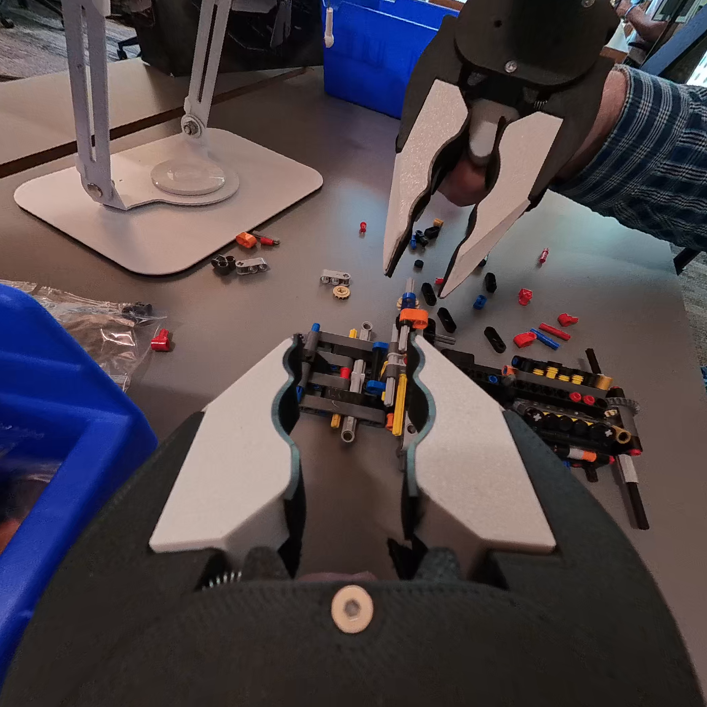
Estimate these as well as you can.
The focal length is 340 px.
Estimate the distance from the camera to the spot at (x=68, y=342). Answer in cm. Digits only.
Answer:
10.2
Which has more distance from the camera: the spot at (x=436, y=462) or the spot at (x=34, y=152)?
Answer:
spot at (x=34, y=152)
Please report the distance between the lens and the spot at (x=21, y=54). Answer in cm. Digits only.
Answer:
234.6
